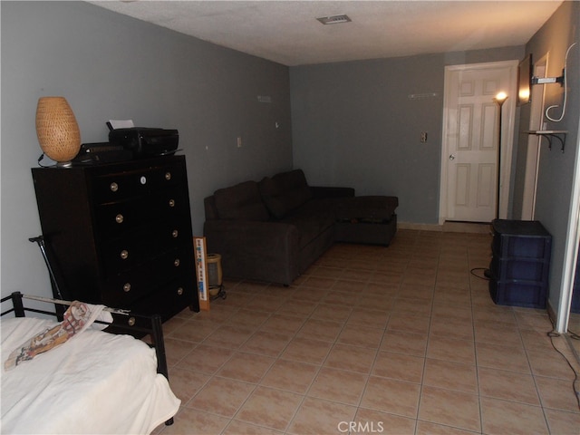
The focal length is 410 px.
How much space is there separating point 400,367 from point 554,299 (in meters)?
1.42

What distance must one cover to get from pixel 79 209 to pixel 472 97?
500 cm

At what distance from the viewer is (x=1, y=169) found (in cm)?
229

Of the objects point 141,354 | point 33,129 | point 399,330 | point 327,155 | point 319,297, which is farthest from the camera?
point 327,155

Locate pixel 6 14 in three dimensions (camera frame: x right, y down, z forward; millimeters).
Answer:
(-1575, -1132, 2264)

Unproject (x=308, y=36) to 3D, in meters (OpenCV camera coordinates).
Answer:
(0.19, -1.80, 4.05)

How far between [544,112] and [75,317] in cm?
403

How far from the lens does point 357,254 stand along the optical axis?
189 inches

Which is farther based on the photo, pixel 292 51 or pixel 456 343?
pixel 292 51

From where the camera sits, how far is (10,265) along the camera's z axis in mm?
2359

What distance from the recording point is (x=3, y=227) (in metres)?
2.31

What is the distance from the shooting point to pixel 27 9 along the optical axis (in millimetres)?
2379

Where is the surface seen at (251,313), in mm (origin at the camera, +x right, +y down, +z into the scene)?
(-320, 795, 3383)

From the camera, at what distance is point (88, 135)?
281cm

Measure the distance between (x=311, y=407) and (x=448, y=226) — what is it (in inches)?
166

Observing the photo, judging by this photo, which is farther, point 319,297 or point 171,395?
point 319,297

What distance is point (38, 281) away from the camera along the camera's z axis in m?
2.53

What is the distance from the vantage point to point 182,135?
12.4 ft

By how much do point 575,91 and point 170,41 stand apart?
3159 millimetres

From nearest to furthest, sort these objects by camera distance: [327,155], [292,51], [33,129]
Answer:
1. [33,129]
2. [292,51]
3. [327,155]

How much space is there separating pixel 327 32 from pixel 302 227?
1932 millimetres

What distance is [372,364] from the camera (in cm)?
259

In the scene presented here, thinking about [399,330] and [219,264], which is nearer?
[399,330]
